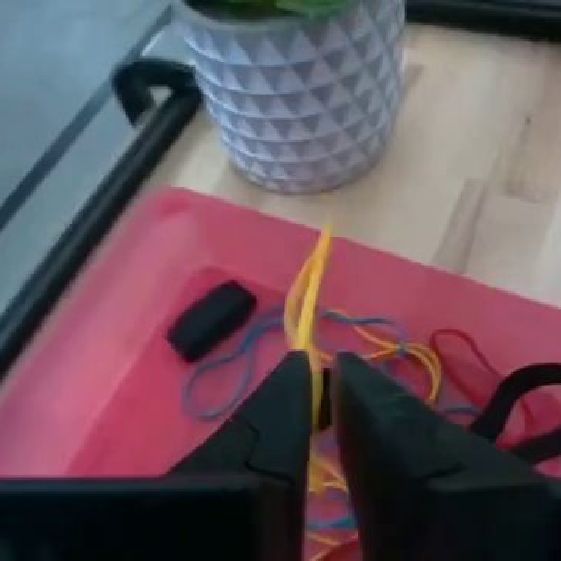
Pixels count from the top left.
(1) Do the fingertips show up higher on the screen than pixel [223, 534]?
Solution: Yes.
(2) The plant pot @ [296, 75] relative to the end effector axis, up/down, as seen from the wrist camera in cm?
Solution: 6.9cm up.
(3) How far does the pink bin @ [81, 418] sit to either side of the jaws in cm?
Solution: 12.3cm to the left.
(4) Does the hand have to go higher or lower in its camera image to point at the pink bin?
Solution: Down.
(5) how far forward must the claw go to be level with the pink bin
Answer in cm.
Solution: 15.0cm.
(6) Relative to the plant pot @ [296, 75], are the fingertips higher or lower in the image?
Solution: Lower.
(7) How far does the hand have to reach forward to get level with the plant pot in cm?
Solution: 18.0cm.
